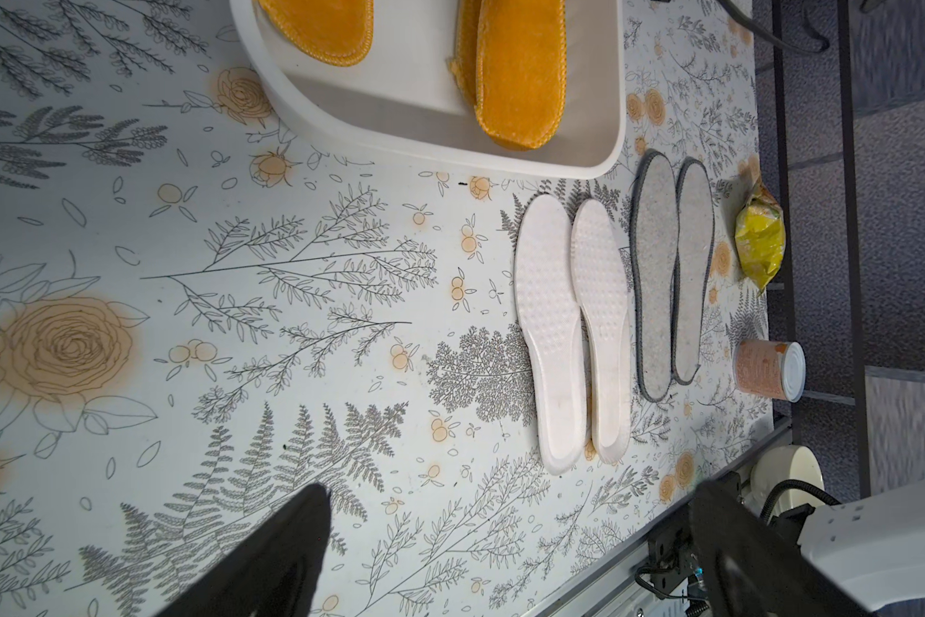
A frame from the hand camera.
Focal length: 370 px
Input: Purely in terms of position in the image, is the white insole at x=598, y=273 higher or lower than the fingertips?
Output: higher
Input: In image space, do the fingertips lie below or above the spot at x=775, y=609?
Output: above
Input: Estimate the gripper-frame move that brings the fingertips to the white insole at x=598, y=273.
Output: right 89 mm / down 63 mm / forward 263 mm
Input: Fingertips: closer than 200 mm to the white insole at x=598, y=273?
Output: no
